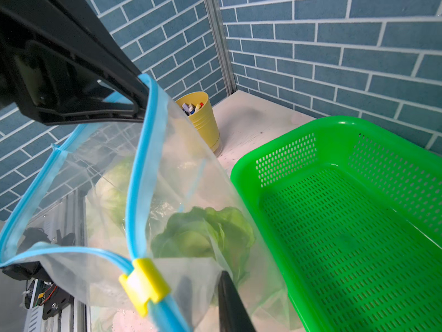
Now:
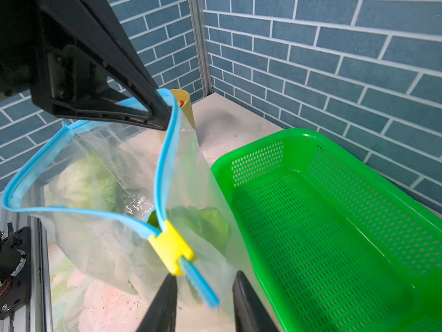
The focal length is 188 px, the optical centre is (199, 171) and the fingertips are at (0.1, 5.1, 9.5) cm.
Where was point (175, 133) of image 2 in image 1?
[156, 134]
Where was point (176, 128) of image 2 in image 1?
[156, 125]
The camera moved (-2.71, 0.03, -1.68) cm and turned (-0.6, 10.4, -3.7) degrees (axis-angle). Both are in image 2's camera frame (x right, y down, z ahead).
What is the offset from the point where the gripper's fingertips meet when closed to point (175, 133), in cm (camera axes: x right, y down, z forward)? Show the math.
Same point in image 1: (156, 134)
Lens distortion: small
With the camera's turn undone = (156, 134) rotated by (0.6, -10.4, 3.7) degrees = (121, 126)
Parallax in x = 121 - 175 = -54 px
Pixels from centre = 121 - 199 = -78 px
Depth = (focal length × move right - pixels from centre × move ahead) / parallax = (188 × (-2.71) - (-78) × (-1.68)) / (-54) = (-509.48 - 131.04) / (-54) = -640.52 / (-54) = 11.9 cm
Right of the camera ≈ -1.5 cm
Down from the camera ≈ -2.2 cm
Offset = (right, down, depth) - fingertips = (-1.5, -2.2, 11.9) - (0.1, 5.1, 9.5) = (-1.6, -7.3, 2.4) cm
Is that point where the fingertips would close? no
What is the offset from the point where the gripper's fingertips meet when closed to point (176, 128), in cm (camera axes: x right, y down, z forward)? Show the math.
Same point in image 1: (156, 125)
Lens distortion: small
With the camera's turn undone = (156, 125) rotated by (0.6, -10.4, 3.7) degrees = (121, 116)
Parallax in x = 121 - 176 = -55 px
Pixels from centre = 121 - 199 = -78 px
Depth = (focal length × move right - pixels from centre × move ahead) / parallax = (188 × (-2.71) - (-78) × (-1.68)) / (-55) = (-509.48 - 131.04) / (-55) = -640.52 / (-55) = 11.6 cm
Right of the camera ≈ -1.4 cm
Down from the camera ≈ -2.5 cm
Offset = (right, down, depth) - fingertips = (-1.4, -2.5, 11.6) - (0.1, 5.1, 9.5) = (-1.5, -7.6, 2.1) cm
Is that point where the fingertips would close? no
